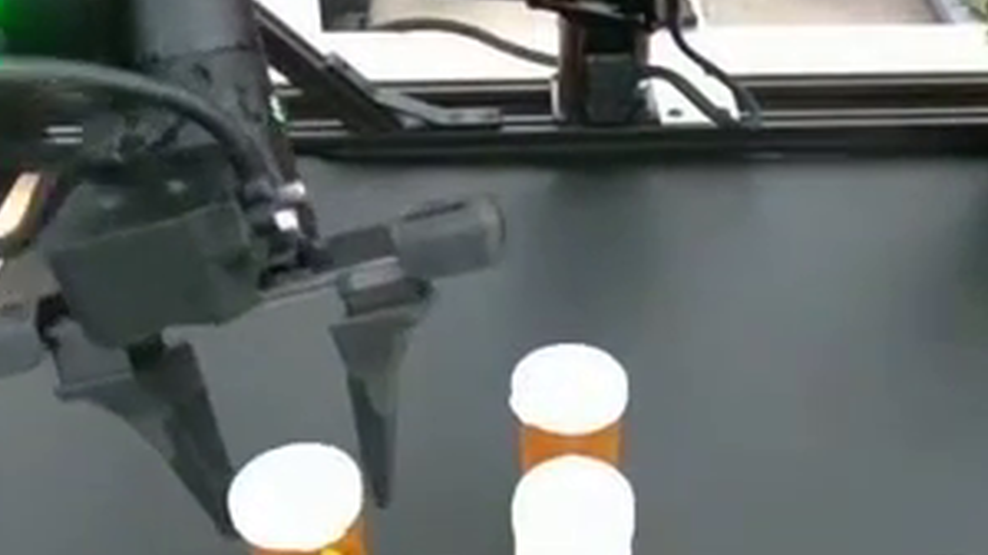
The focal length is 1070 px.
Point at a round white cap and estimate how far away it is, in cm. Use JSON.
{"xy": [573, 497], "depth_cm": 34.9}
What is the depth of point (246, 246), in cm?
28.0
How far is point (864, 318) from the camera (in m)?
0.557
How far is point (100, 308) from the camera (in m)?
0.286
